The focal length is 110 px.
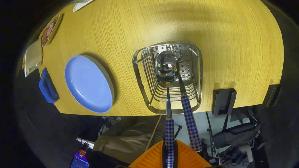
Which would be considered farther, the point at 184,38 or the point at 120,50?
the point at 120,50

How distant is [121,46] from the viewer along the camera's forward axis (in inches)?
8.99

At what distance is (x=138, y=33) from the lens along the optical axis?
203 mm

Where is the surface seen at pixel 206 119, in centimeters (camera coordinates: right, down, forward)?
(65.4, 45.9, 103.6)

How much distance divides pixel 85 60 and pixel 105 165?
38.2 cm

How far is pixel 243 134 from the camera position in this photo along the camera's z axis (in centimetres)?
46.6

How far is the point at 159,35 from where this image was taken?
7.62 inches

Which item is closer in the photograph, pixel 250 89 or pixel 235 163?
pixel 250 89

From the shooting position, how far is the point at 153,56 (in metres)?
0.202

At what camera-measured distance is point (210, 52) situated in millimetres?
176

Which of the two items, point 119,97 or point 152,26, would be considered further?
point 119,97

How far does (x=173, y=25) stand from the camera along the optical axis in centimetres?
17.6

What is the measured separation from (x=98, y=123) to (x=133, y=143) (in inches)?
55.66

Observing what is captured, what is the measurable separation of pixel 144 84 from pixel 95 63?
0.441ft

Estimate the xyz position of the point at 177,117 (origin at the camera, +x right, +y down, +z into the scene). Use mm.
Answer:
(319, 444, 1134)

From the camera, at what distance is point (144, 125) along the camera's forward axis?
1.488 ft

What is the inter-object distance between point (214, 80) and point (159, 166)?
0.694 feet
